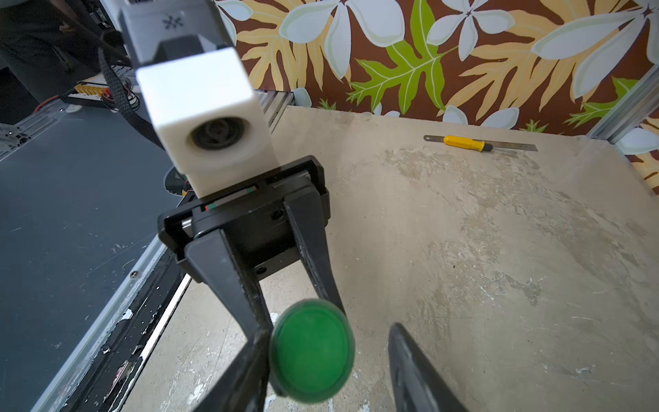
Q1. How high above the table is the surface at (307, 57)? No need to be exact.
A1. 84 millimeters.

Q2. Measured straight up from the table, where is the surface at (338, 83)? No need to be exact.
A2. 34 millimeters.

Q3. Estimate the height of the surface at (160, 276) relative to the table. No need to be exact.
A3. 0 millimeters.

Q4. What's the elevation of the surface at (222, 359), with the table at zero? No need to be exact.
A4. 0 millimeters.

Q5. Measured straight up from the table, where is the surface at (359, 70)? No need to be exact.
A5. 66 millimeters.

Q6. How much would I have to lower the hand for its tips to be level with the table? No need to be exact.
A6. 207 millimeters.

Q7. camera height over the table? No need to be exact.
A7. 314 millimeters.

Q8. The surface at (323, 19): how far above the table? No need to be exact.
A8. 154 millimeters.

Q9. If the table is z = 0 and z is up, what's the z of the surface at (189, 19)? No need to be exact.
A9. 290 millimeters.

